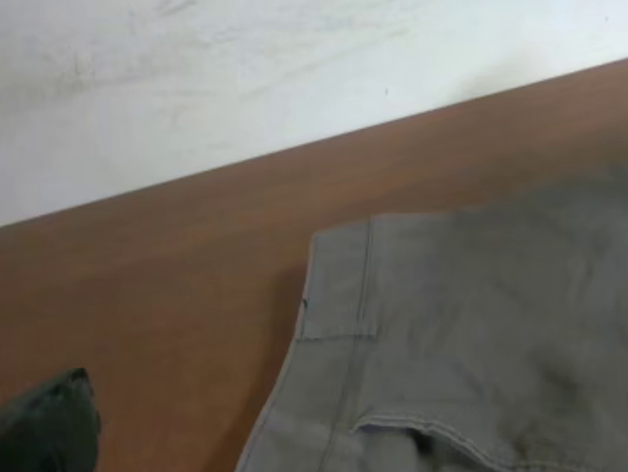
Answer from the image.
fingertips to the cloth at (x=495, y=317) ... 10.5 in
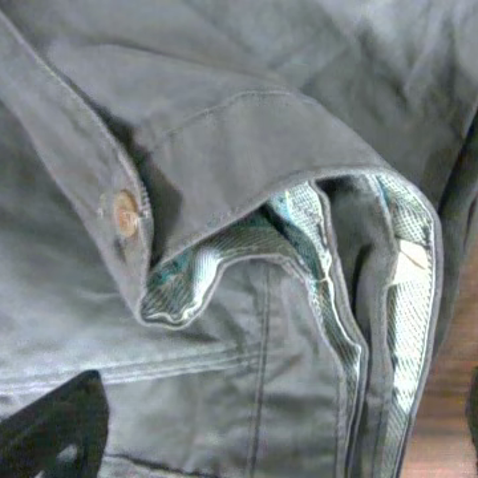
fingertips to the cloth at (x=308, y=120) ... 3.1 in
